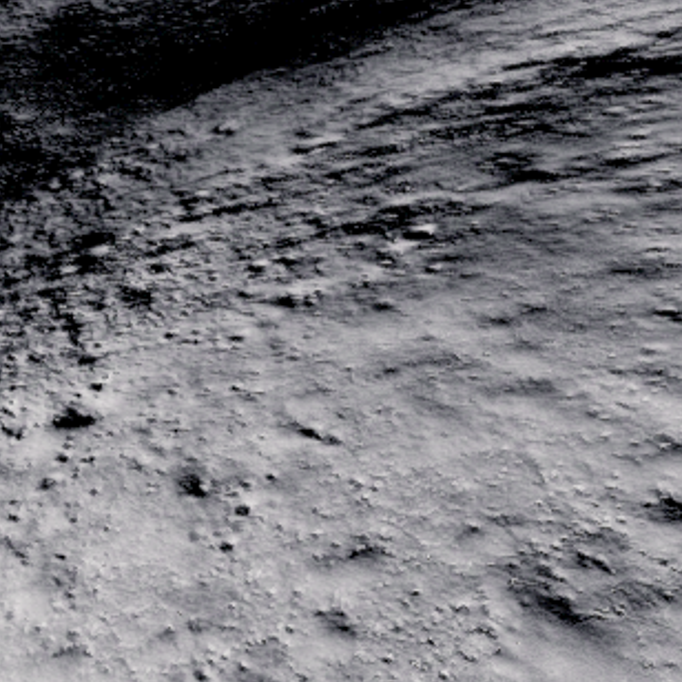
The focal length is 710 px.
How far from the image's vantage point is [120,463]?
517 inches

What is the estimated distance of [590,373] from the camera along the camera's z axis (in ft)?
37.0

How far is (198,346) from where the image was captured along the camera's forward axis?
1640 centimetres

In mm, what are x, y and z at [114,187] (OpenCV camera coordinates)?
(-10965, -7424, 32657)

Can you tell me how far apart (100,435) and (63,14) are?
60.0m

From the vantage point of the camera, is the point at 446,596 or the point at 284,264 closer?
the point at 446,596

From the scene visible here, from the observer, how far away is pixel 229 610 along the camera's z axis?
9.34 metres

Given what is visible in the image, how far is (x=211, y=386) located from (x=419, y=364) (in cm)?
446

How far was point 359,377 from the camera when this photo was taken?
516 inches

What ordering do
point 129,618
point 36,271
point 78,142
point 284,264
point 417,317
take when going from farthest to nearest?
point 78,142 > point 36,271 > point 284,264 > point 417,317 > point 129,618

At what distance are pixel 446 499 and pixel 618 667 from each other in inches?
119

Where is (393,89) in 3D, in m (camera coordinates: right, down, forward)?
(2.02, -10.33, 28.56)

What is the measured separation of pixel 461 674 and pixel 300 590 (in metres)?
2.37

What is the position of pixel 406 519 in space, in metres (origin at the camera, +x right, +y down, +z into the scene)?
(0.82, 2.35, 9.81)

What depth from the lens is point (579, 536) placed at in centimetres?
882

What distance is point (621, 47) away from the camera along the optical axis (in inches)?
914

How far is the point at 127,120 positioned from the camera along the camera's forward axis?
4086 cm

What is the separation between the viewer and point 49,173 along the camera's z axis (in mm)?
37892

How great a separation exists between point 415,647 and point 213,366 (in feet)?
27.9

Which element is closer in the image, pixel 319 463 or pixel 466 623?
pixel 466 623

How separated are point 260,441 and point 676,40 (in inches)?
734

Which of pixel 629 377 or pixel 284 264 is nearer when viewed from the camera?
pixel 629 377

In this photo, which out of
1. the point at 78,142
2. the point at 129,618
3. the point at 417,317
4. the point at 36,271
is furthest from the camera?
the point at 78,142
